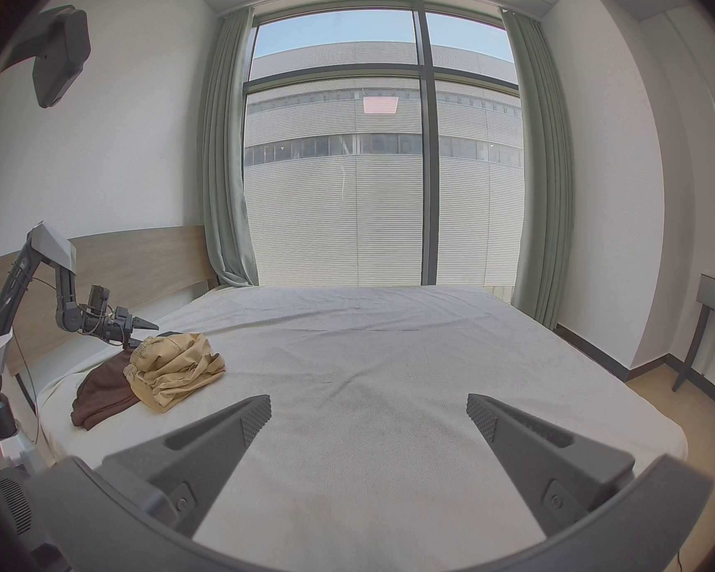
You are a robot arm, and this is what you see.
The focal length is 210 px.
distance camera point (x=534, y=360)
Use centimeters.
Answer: I'd say 52.7 cm.
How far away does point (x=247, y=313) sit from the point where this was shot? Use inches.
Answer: That's 39.5 in.
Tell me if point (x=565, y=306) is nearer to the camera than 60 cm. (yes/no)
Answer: no
